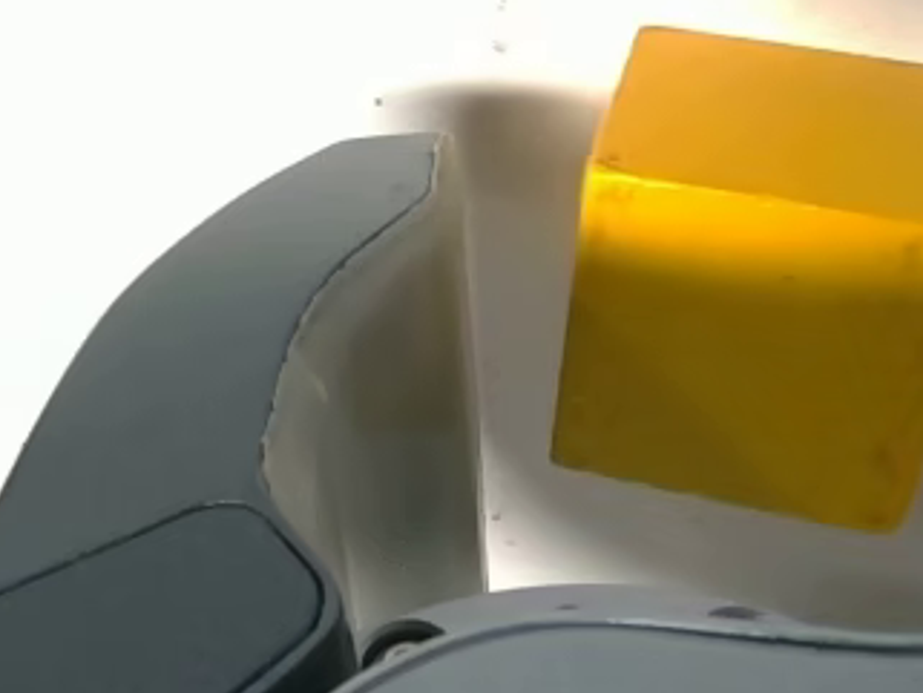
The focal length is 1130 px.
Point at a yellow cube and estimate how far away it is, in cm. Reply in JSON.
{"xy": [795, 225], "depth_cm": 10.9}
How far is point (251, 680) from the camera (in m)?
0.06
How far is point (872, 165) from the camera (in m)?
0.12
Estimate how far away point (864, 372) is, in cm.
11.5
